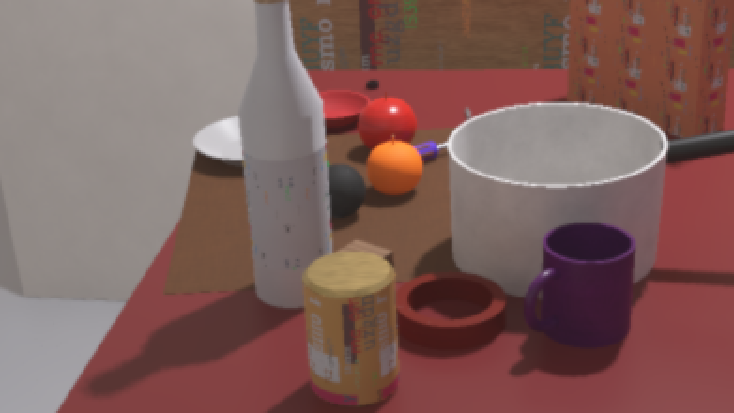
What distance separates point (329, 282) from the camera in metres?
1.00

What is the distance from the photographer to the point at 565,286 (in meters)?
1.08

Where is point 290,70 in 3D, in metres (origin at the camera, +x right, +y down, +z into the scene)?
(-0.067, -0.118, 1.110)

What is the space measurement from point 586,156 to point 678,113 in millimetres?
229

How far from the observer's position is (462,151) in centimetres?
127.2

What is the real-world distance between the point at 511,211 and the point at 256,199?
22.9 cm

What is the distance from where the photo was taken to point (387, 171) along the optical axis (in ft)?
4.49

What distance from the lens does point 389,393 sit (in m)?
1.04

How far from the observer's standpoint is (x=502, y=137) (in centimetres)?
130.8

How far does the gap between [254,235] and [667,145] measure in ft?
1.27

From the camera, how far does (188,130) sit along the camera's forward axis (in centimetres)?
288.4

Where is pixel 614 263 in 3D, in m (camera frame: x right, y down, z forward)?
(0.204, 0.048, 1.072)

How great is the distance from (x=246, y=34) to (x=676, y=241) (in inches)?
64.66

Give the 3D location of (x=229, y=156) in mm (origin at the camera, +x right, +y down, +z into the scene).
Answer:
(-163, -59, 1512)

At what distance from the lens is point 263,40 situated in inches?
43.39

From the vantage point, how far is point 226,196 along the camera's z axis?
1421 mm
